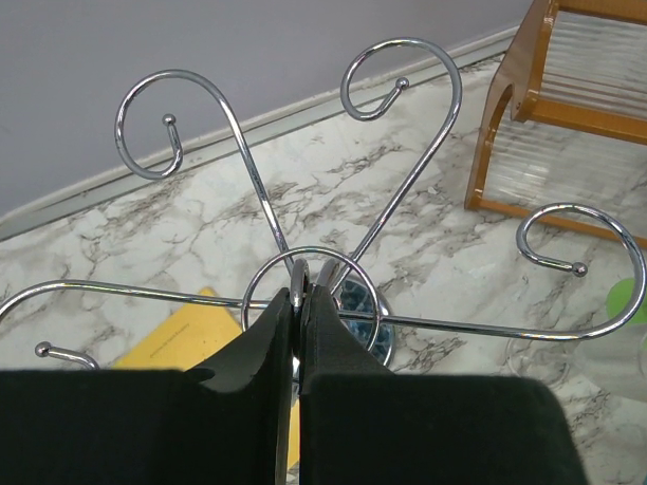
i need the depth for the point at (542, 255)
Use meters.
Its depth is about 0.49 m.

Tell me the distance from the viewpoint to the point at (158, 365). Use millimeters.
Depth: 470 mm.

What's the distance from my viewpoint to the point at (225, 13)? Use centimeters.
About 40 cm from the camera.

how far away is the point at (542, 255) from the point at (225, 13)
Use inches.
Somewhere around 17 in.

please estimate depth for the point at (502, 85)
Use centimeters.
I'd say 46 cm.

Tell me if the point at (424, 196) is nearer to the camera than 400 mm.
No.

